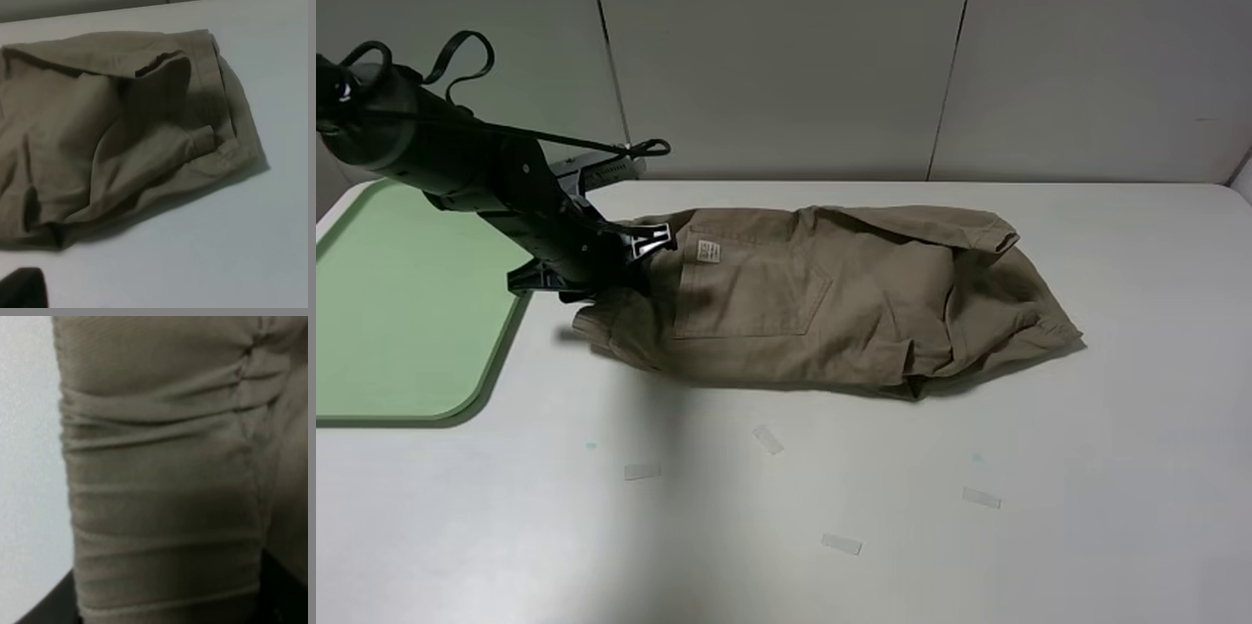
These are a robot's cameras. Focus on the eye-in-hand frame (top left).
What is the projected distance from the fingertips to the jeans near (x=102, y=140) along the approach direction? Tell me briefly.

Around 14.2 inches to go.

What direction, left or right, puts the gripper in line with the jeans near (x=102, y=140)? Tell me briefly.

left

